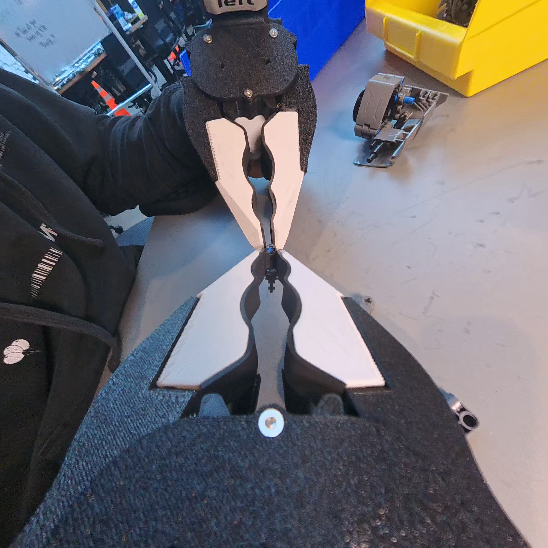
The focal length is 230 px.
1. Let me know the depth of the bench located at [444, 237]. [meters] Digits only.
0.161
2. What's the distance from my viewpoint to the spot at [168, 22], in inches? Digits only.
127.4
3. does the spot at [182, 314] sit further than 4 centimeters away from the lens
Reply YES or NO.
YES.
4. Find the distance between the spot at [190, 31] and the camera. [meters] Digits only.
4.320
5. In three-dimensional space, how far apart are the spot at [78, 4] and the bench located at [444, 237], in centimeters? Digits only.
313.8
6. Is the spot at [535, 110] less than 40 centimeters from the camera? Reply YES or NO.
YES.
